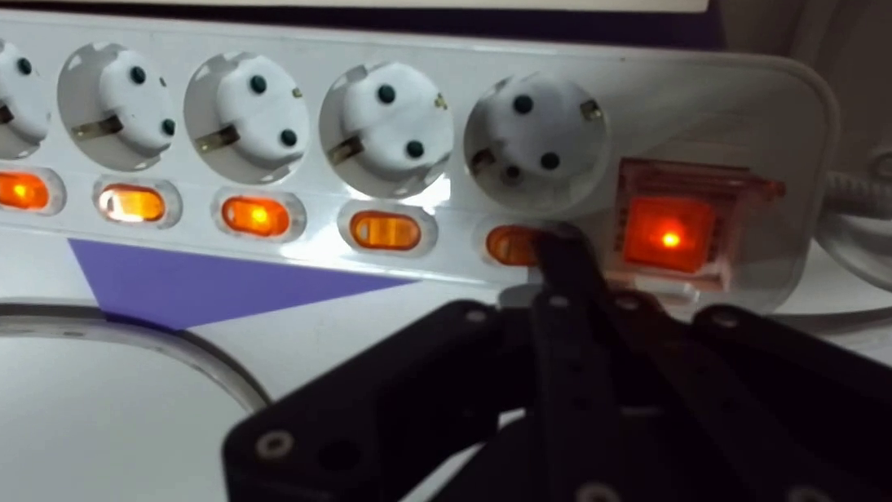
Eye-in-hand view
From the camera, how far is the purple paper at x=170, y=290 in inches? ~9.6 in
